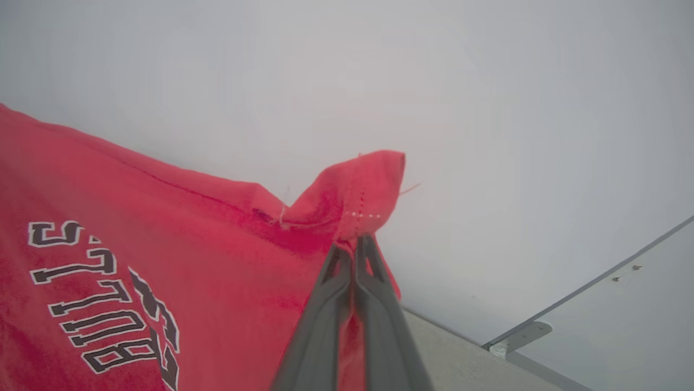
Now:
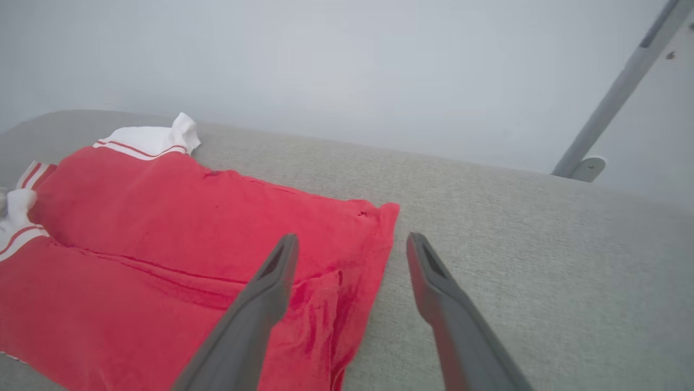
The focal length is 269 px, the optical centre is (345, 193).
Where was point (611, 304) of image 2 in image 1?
out of view
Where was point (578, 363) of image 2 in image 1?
out of view
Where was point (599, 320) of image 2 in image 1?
out of view
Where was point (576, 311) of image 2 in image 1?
out of view
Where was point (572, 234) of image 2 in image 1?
out of view
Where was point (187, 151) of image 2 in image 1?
hidden
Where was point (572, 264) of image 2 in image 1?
out of view
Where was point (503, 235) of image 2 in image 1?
out of view
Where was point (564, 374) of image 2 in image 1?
out of view
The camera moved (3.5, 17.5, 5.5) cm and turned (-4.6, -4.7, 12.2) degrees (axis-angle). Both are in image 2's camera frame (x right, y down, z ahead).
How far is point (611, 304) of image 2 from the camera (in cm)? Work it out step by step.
In image 1: out of view, so can't triangulate
Depth ≈ 21.0 cm
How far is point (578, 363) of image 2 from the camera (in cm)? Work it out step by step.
In image 1: out of view, so can't triangulate
Depth ≈ 18.2 cm
